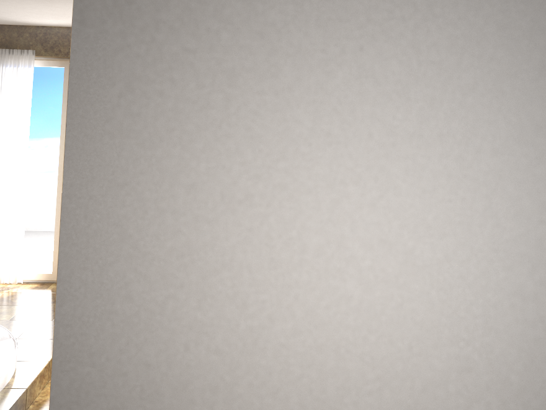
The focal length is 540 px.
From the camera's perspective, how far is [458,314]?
5.31ft

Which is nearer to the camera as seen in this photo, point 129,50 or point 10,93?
point 129,50

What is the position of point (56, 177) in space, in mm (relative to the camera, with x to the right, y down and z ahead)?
(-3105, -390, 7836)

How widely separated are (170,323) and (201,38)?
0.79 m

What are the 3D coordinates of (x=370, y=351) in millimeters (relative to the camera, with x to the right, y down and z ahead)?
(272, 394, 1622)

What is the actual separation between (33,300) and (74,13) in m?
4.14

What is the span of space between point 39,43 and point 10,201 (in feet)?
5.05

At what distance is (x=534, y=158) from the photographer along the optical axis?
1.56 m

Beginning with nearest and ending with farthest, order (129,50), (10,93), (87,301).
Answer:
1. (129,50)
2. (87,301)
3. (10,93)

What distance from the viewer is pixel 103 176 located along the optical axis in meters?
1.51

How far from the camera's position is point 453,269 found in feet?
5.24

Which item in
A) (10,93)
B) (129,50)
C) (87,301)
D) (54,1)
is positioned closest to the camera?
(129,50)

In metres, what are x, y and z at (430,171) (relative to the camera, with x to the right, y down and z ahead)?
(0.45, -0.10, 1.55)

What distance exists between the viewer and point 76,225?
5.02 feet

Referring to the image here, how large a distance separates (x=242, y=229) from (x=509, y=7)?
101 cm

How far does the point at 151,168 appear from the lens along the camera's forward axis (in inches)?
59.7

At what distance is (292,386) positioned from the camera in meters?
1.63

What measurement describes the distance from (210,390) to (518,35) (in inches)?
52.3

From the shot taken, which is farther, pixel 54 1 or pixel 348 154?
pixel 54 1

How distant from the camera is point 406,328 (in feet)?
5.30

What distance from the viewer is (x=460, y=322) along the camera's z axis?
1622 millimetres

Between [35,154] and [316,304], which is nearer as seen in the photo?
[316,304]

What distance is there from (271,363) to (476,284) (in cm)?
62
